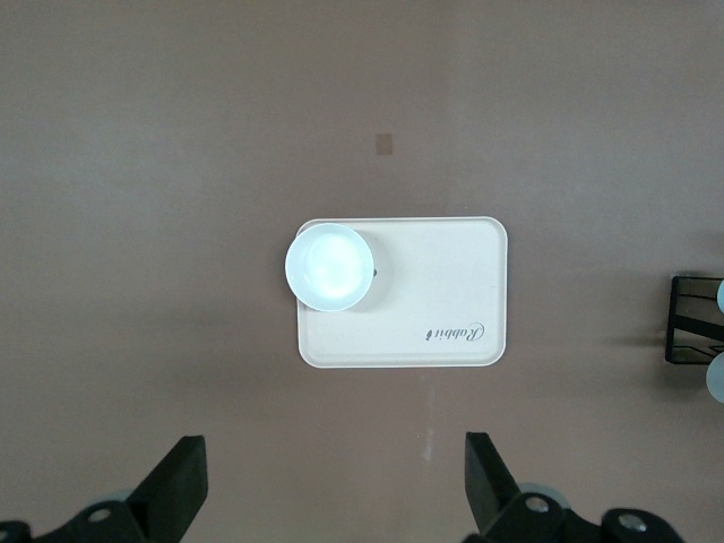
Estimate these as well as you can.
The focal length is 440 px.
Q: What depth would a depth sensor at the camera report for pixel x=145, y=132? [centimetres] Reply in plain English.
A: About 63.0 cm.
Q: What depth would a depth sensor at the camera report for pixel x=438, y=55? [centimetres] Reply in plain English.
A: About 61.3 cm.
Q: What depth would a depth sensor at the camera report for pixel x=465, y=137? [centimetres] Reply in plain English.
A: About 62.4 cm.
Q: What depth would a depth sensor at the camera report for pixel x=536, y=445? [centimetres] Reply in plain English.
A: About 66.8 cm.
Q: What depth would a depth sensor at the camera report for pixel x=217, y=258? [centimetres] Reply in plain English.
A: About 64.7 cm.
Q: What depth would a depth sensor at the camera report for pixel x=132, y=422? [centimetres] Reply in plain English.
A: About 67.3 cm.
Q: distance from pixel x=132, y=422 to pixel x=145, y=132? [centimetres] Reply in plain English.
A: I get 43.8 cm.
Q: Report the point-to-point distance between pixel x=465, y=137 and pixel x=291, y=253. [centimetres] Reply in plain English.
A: Around 29.7 cm, point to point.
